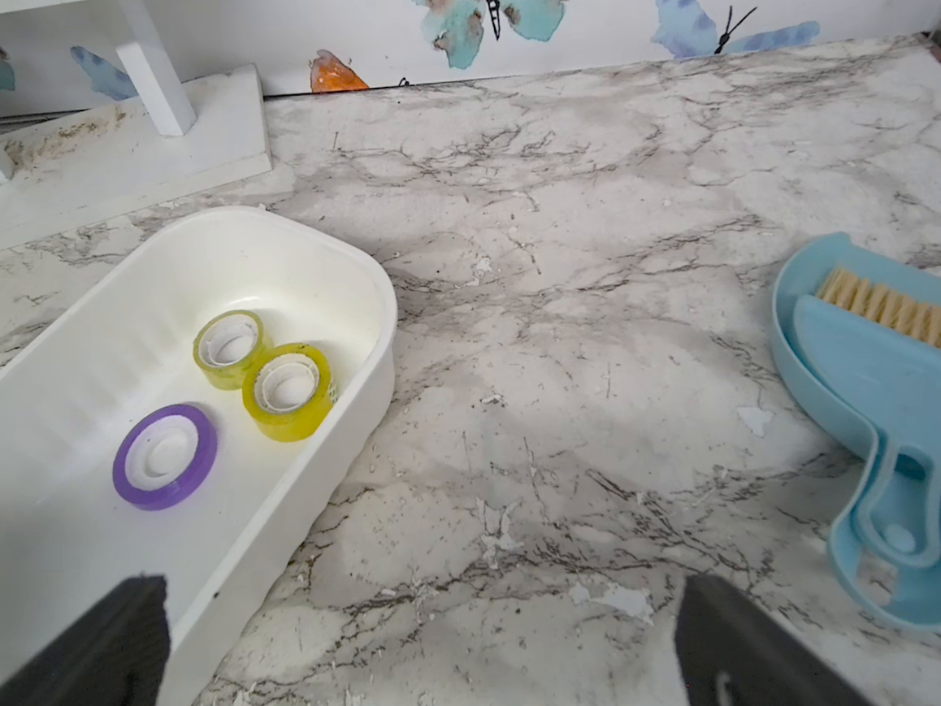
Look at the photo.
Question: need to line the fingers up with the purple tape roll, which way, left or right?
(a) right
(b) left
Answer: b

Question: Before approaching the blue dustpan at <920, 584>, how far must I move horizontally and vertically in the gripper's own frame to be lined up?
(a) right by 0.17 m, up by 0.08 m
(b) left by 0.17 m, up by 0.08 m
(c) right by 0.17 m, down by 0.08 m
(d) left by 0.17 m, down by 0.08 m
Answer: c

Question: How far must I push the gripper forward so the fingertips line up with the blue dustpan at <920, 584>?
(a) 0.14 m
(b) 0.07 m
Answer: b

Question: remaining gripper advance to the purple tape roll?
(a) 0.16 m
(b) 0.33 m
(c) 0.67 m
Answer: a

